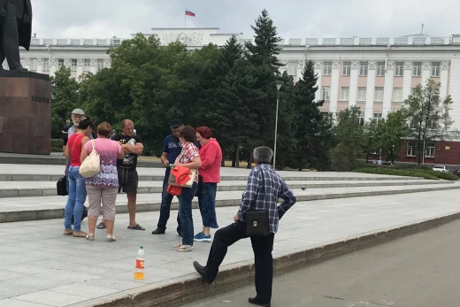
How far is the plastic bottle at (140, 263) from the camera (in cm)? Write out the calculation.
Endpoints: (141, 245), (138, 280)
Physical size ≈ 36.7 cm
Size in pixels = √((141 − 138)² + (280 − 245)²) = 35 px
Focal length ≈ 610 px
Depth = focal length × physical size ÷ size in pixels = 610 × 36.7 ÷ 35 = 639.6 cm
